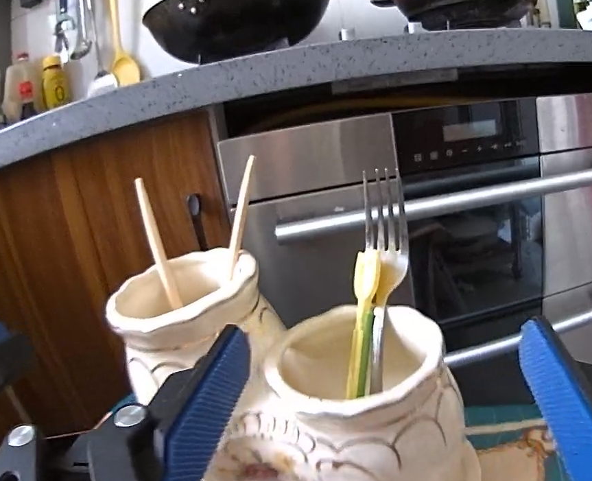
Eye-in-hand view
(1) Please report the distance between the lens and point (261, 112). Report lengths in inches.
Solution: 21
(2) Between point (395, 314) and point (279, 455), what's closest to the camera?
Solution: point (279, 455)
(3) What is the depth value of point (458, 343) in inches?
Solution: 22
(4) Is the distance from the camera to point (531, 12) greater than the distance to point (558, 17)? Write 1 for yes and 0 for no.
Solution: 0
